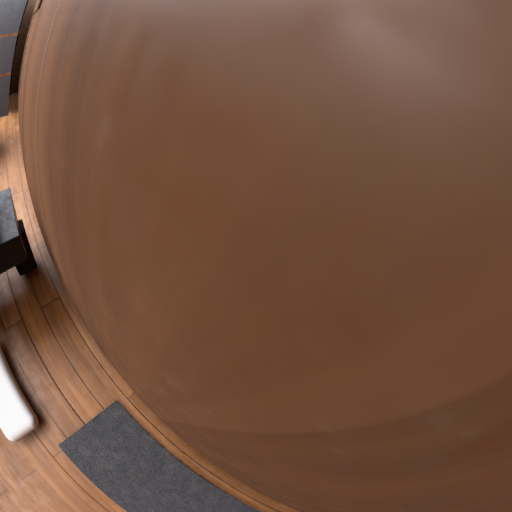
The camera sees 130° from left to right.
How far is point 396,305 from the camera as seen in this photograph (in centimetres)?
7.5

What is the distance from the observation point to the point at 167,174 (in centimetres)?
11.5

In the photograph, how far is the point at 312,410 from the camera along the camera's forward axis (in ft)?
0.432

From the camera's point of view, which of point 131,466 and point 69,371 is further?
point 69,371

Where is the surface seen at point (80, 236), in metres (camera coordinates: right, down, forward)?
(-0.271, -0.030, 0.276)

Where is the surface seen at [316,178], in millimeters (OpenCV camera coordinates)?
(21, -27, 75)

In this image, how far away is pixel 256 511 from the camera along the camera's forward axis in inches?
24.39

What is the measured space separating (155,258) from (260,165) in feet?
0.363

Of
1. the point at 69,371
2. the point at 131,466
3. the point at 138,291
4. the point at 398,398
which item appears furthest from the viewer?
the point at 69,371

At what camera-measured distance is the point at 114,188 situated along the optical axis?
0.156 meters

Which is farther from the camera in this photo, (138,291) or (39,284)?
(39,284)

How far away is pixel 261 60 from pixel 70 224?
1.319 feet

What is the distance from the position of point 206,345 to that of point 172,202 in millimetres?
111

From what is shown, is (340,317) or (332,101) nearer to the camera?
(332,101)

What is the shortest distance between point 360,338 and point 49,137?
0.550 m

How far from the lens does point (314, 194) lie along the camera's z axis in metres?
0.078

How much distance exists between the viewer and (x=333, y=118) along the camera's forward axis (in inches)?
2.47

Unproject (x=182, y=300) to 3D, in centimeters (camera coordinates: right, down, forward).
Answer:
(-5.4, 3.2, 15.7)

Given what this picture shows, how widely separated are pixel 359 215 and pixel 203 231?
7.7 centimetres

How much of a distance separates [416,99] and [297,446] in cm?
27.8

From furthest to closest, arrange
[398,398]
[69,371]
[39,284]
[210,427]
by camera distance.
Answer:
[39,284] > [69,371] > [210,427] > [398,398]

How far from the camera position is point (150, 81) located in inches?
3.72

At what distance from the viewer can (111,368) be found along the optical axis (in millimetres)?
833
